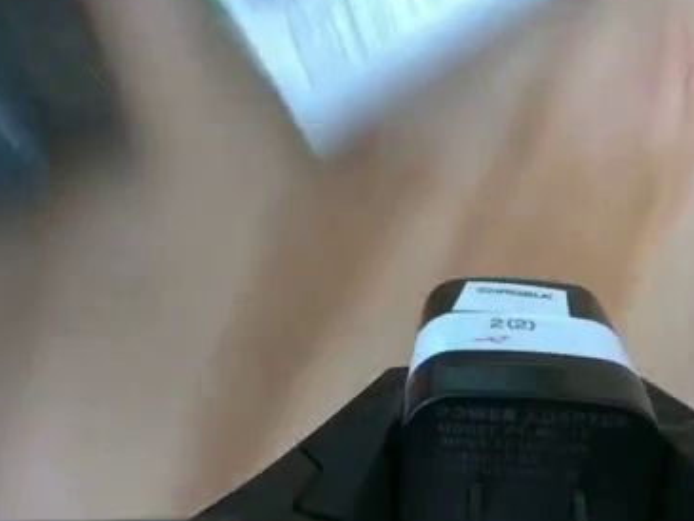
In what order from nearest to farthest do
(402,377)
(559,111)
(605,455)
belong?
(605,455) < (402,377) < (559,111)

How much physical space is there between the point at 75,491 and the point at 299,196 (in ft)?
0.309

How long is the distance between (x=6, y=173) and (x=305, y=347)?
0.080 m

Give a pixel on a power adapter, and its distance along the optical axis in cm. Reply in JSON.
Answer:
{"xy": [525, 424], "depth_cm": 7.0}

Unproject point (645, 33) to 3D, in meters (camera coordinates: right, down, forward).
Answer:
(0.077, -0.059, 0.151)

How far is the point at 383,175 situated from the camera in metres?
0.158

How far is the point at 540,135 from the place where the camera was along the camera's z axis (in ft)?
0.504

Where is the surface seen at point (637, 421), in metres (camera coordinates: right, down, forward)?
(0.034, 0.019, 0.067)

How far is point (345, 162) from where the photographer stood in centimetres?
15.9

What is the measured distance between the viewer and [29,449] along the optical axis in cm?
16.7

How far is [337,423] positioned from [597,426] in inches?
1.32

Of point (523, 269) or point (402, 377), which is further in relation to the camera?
point (523, 269)

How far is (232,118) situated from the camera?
0.161 metres

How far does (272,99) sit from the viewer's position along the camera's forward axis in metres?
0.160

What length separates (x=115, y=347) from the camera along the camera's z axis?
0.541 feet

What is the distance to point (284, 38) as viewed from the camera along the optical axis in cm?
15.9

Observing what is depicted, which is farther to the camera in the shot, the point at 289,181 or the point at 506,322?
the point at 289,181

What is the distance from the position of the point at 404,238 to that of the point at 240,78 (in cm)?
5.6
